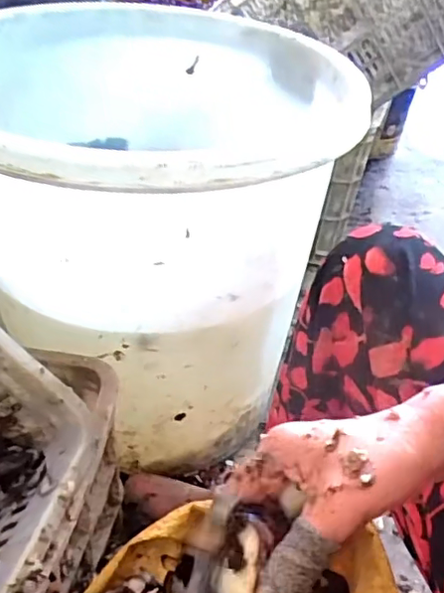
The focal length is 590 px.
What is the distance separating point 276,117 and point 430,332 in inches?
18.75

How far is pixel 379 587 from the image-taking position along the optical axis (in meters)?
0.415

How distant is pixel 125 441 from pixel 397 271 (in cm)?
43.9

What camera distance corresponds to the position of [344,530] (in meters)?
0.265

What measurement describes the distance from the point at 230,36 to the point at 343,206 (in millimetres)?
467

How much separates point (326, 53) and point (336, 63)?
0.033 metres

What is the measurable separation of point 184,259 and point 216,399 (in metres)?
0.232

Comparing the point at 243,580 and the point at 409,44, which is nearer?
the point at 243,580

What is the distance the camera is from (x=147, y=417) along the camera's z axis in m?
0.700

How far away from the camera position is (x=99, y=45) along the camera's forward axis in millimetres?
840

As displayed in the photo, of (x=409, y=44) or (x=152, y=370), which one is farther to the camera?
(x=409, y=44)

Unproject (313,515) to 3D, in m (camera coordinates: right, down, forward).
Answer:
(0.044, 0.106, 0.271)

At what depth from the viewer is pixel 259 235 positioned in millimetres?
573

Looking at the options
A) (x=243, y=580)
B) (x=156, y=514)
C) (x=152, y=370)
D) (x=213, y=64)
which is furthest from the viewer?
(x=213, y=64)

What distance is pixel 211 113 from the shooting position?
914 millimetres

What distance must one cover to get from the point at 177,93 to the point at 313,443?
0.721 m

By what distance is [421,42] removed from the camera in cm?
108.0

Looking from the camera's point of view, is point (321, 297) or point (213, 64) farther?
point (213, 64)

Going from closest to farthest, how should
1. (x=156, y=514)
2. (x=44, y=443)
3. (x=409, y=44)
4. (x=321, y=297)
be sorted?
1. (x=321, y=297)
2. (x=44, y=443)
3. (x=156, y=514)
4. (x=409, y=44)

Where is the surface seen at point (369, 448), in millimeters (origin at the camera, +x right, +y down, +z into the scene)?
(73, 75, 281)

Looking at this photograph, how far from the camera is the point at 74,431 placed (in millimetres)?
519

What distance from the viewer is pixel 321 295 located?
483mm

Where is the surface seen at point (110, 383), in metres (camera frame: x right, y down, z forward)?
(-0.109, 0.087, 0.575)
